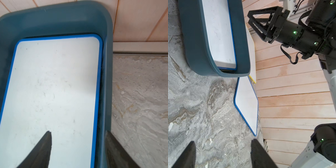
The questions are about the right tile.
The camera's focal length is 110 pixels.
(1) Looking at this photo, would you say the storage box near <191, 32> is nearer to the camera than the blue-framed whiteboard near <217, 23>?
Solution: Yes.
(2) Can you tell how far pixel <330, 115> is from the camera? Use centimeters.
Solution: 75.6
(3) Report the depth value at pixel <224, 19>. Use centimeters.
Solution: 33.7
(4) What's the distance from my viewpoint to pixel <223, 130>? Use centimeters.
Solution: 30.5
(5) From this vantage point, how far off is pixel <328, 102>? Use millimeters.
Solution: 755
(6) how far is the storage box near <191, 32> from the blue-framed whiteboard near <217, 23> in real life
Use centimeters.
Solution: 14.6
